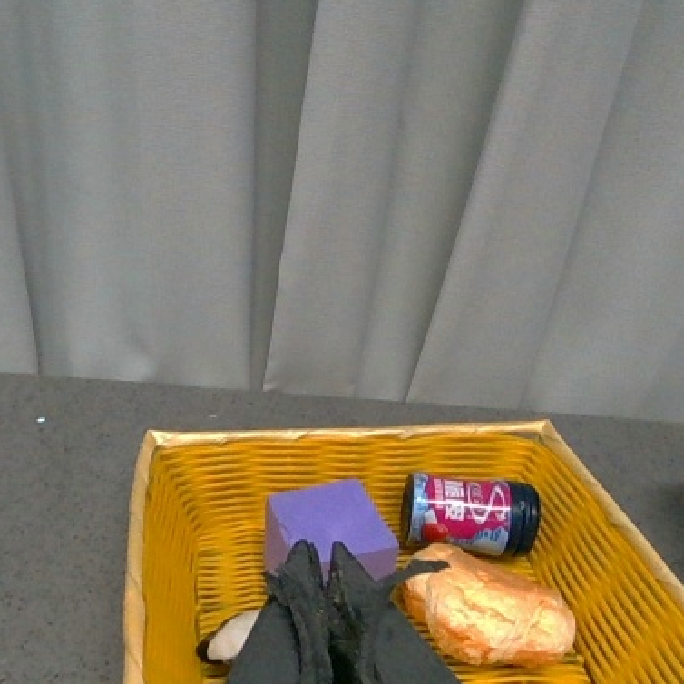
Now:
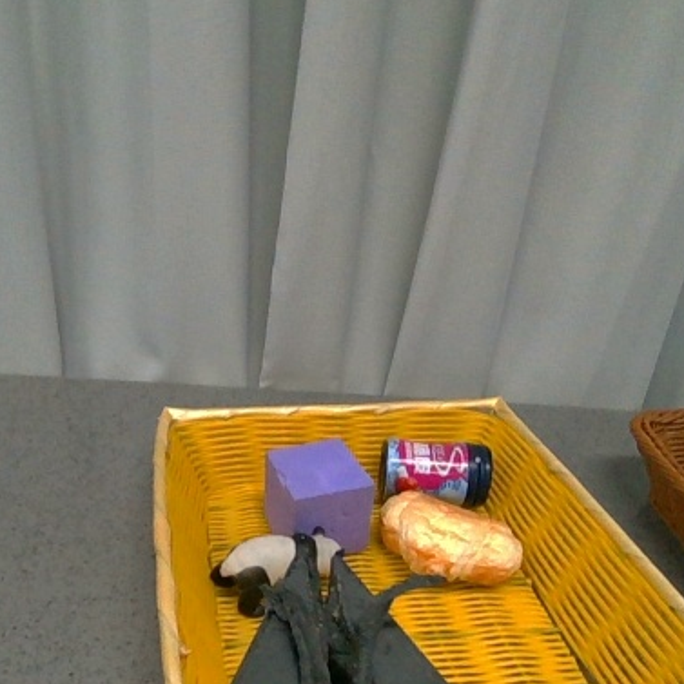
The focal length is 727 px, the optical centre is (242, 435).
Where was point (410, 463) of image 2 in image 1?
[441, 506]
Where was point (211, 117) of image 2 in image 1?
[208, 73]
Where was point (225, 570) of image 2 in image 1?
[213, 652]
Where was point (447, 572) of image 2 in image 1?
[484, 657]
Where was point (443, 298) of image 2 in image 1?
[481, 294]
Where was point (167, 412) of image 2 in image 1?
[151, 436]
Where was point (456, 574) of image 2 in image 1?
[495, 659]
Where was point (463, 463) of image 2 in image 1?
[504, 507]
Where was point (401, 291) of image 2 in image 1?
[432, 284]
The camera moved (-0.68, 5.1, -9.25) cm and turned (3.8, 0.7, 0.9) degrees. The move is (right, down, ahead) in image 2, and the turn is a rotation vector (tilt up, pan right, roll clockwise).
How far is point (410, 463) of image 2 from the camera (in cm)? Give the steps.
Same point in image 1: (441, 506)
Lens distortion: small
With the camera's turn undone = (441, 506) rotated by (-3.8, -0.7, -0.9) degrees = (435, 552)
Parallax in y = 552 − 463 = 89 px
Pixels from centre = 552 − 435 = 117 px
Depth = (focal length × move down − pixels from centre × move ahead) / parallax = (727 × 5.1 − 117 × (-9.25)) / 89 = (3707.7 − (-1082.25)) / 89 = 4789.95 / 89 = 53.8 cm
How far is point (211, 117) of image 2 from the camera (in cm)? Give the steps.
Same point in image 1: (208, 73)
Lens distortion: small
With the camera's turn undone = (208, 73) rotated by (-3.8, -0.7, -0.9) degrees = (195, 132)
Parallax in x = 195 − 211 = -16 px
Pixels from centre = 195 − 242 = -47 px
Depth = (focal length × move right − pixels from centre × move ahead) / parallax = (727 × (-0.68) − (-47) × (-9.25)) / (-16) = (-494.36 − 434.75) / (-16) = -929.11 / (-16) = 58.1 cm
